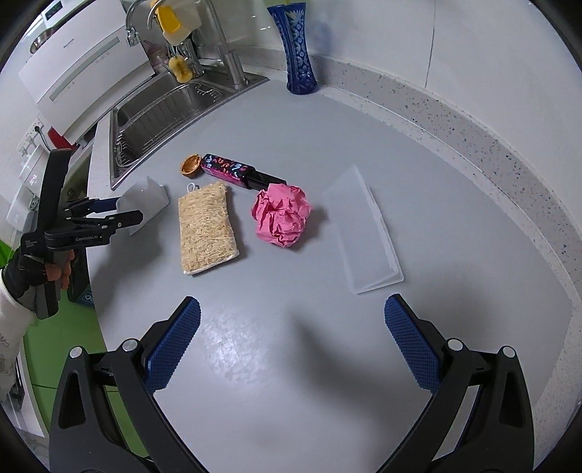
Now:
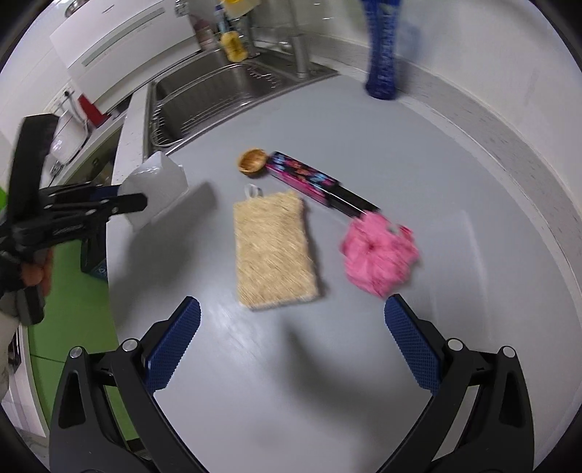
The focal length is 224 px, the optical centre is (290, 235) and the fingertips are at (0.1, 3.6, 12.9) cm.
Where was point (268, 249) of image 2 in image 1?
[199, 225]
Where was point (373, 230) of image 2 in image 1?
[273, 195]
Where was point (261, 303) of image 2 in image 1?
[198, 269]
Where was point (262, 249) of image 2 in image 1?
[195, 226]
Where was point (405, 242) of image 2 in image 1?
[299, 199]
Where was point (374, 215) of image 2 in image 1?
[278, 185]
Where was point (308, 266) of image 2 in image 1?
[228, 232]
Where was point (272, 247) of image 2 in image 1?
[201, 223]
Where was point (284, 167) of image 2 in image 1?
[212, 164]
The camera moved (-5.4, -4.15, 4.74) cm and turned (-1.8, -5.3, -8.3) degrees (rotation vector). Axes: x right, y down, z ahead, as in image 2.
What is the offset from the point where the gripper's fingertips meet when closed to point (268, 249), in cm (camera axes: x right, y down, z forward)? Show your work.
Match in image 1: (199, 225)
Lens distortion: too large to triangulate
Estimated depth: about 18.3 cm
Right of the camera = (x - centre x) * depth / focal length = (268 - 290) * 18.3 / 224 = -1.8 cm
Down from the camera = (y - centre y) * depth / focal length = (249 - 235) * 18.3 / 224 = 1.1 cm
From the fingertips = (right, down, depth) - fingertips = (-1.8, 1.1, 18.3) - (0.1, 3.6, 12.9) = (-1.9, -2.5, 5.4) cm
Between the fingers? no
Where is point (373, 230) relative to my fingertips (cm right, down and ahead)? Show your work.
Match in image 1: (273, 195)
Lens distortion: small
Without the rotation = (273, 195) rotated by (1.8, 5.3, 8.3) degrees = (300, 187)
Parallax in x = 300 - 373 = -73 px
Pixels from centre = 300 - 290 = 10 px
Depth = (focal length * move right - pixels from centre * move ahead) / parallax = (224 * (-5.4) - 10 * 4.74) / (-73) = (-1209.6 - 47.4) / (-73) = -1257 / (-73) = 17.2 cm
Right of the camera: about 6.7 cm
Down from the camera: about -0.4 cm
From the fingertips = (right, down, depth) - fingertips = (6.7, -0.4, 17.2) - (0.1, 3.6, 12.9) = (6.6, -4.0, 4.3) cm
Between the fingers? no
